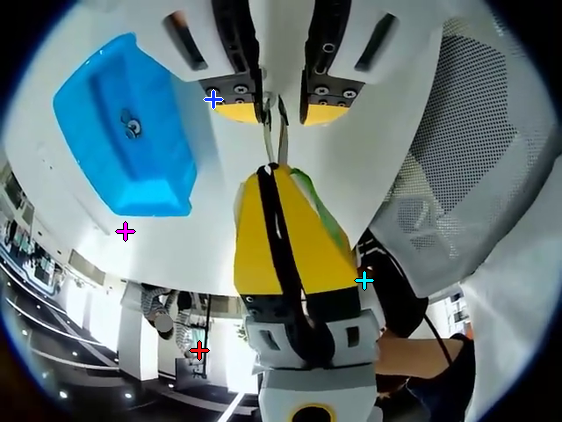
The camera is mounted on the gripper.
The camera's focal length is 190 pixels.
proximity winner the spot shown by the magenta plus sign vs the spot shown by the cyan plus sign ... spot shown by the cyan plus sign
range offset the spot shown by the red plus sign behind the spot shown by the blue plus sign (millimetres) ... 1209
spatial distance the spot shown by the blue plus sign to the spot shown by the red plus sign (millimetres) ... 2032
